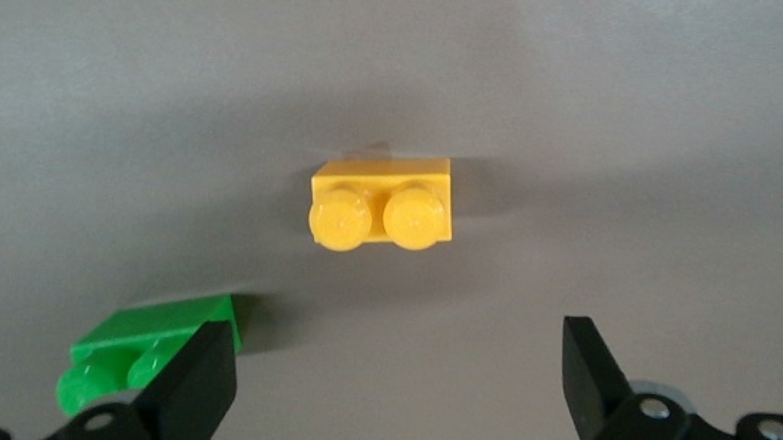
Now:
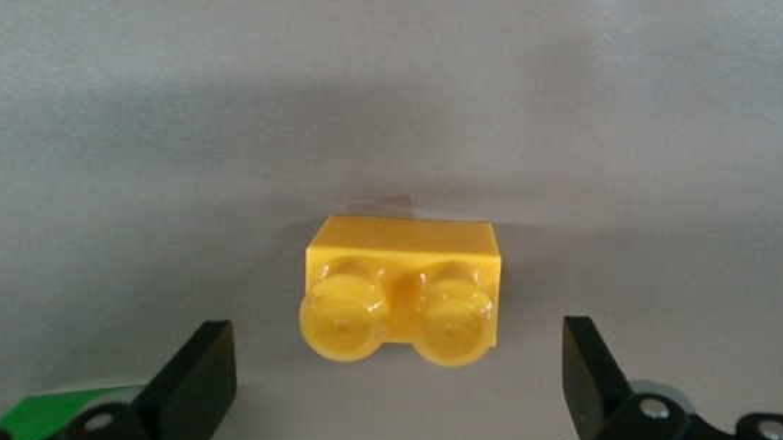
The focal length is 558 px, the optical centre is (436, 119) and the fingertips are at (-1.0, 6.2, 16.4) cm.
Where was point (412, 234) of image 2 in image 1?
[388, 166]
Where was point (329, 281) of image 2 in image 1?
[327, 196]
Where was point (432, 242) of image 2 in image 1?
[402, 170]
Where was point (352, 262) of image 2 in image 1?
[344, 185]
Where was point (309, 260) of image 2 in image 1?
[314, 184]
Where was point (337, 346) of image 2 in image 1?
[336, 238]
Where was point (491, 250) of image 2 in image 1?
[444, 171]
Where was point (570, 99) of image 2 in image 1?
[500, 61]
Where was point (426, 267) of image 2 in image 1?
[396, 185]
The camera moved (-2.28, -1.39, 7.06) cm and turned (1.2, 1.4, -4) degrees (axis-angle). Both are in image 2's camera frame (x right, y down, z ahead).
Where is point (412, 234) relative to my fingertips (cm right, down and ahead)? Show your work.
Match in image 1: (388, 166)
Lens distortion: small
Corrected for the turn = (388, 166) rotated by (-1.2, -1.4, 4) degrees = (371, 174)
Shift in y = 174 - 234 = -60 px
Pixels from centre = 174 - 119 = 55 px
Depth = (focal length · move down - pixels from centre · move ahead) / shift = (558 · (-1.39) - 55 · 7.06) / (-60) = (-775.62 - 388.3) / (-60) = -1163.92 / (-60) = 19.4 cm
Right of the camera = (x - centre x) · depth / focal length = (412 - 436) · 19.4 / 558 = -0.8 cm
Down from the camera = (y - centre y) · depth / focal length = (234 - 119) · 19.4 / 558 = 4.0 cm
Offset = (right, down, depth) - fingertips = (-0.8, 4.0, 19.4) - (-1.0, 6.2, 16.4) = (0.2, -2.2, 3.0) cm
Between the fingers? no
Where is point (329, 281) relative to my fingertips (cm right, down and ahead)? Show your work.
Match in image 1: (327, 196)
Lens distortion: small
Corrected for the turn = (327, 196) rotated by (-1.2, -1.4, 4) degrees = (307, 200)
Shift in y = 200 - 281 = -81 px
Pixels from centre = 200 - 119 = 81 px
Depth = (focal length · move down - pixels from centre · move ahead) / shift = (558 · (-1.39) - 81 · 7.06) / (-81) = (-775.62 - 571.86) / (-81) = -1347.48 / (-81) = 16.6 cm
Right of the camera = (x - centre x) · depth / focal length = (329 - 436) · 16.6 / 558 = -3.2 cm
Down from the camera = (y - centre y) · depth / focal length = (281 - 119) · 16.6 / 558 = 4.8 cm
Offset = (right, down, depth) - fingertips = (-3.2, 4.8, 16.6) - (-1.0, 6.2, 16.4) = (-2.2, -1.4, 0.2) cm
Between the fingers? maybe
